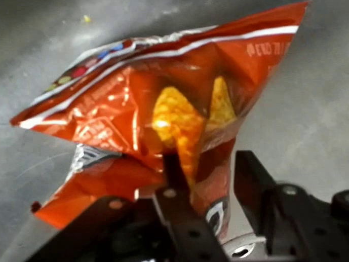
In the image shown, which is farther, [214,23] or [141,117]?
[214,23]

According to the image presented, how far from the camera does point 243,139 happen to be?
0.767ft

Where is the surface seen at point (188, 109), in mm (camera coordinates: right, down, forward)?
(5, -8, 147)

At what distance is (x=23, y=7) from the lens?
0.571 ft

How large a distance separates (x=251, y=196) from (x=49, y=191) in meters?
0.129

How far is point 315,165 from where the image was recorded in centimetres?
25.3

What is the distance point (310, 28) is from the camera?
210 millimetres

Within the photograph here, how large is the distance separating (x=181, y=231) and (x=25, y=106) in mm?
134

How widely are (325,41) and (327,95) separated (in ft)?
0.111

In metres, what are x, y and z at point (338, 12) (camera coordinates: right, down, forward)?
(0.088, -0.064, 0.209)

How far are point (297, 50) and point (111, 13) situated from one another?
10.5cm

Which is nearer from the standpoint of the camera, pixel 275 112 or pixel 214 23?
pixel 214 23

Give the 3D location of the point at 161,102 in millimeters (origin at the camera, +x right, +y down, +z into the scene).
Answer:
(-5, -11, 146)

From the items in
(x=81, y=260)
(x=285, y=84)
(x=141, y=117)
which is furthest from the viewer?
(x=285, y=84)

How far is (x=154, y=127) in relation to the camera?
14.8 cm

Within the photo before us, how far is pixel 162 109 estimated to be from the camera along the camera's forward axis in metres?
0.147

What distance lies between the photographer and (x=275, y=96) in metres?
0.225

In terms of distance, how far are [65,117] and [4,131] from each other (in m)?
0.065

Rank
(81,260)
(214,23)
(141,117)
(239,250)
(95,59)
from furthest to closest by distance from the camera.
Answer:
(239,250), (214,23), (95,59), (141,117), (81,260)

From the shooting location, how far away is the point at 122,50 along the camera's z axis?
0.168m

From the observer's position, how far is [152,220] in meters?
0.118

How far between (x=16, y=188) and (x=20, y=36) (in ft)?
0.296

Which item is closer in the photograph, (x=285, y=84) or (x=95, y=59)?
(x=95, y=59)
